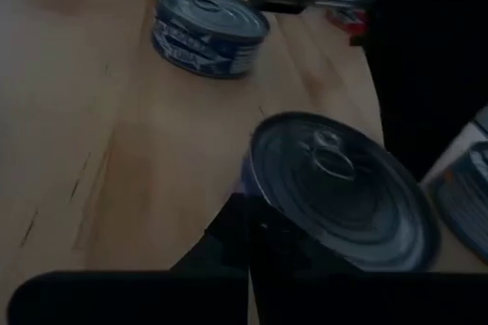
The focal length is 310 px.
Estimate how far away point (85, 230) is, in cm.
11.4
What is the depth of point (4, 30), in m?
0.182
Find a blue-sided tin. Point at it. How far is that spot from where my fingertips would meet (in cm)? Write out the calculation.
Where the fingertips would meet: pixel (251, 211), depth: about 11.0 cm
Blue-sided tin: pixel (209, 29), depth: about 19.2 cm
Ahead = object depth - fingertip depth = 19.2 - 11.0 = 8.2 cm
Right of the fingertips: about -1.9 cm
Down from the fingertips: about -10.0 cm
Total distance = sqrt(ahead^2 + right^2 + down^2) = sqrt(8.2^2 + (-1.9)^2 + (-10.0)^2) = 13.1 cm
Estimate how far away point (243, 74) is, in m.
0.233
